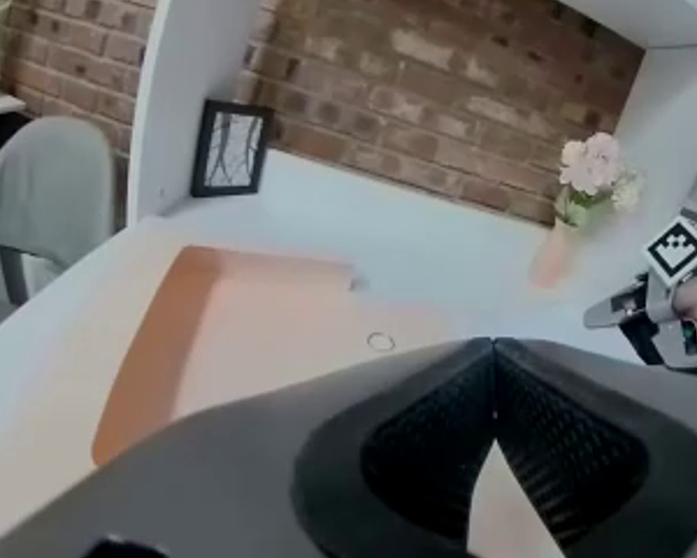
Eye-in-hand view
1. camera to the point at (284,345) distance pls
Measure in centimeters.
38.2 centimeters
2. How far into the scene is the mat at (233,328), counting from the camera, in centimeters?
38.4 centimeters
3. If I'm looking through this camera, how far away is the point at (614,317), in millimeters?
350 millimeters
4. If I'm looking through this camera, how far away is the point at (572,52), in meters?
0.484 meters
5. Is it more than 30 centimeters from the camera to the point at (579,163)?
yes
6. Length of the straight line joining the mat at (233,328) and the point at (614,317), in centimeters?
42.2 centimeters
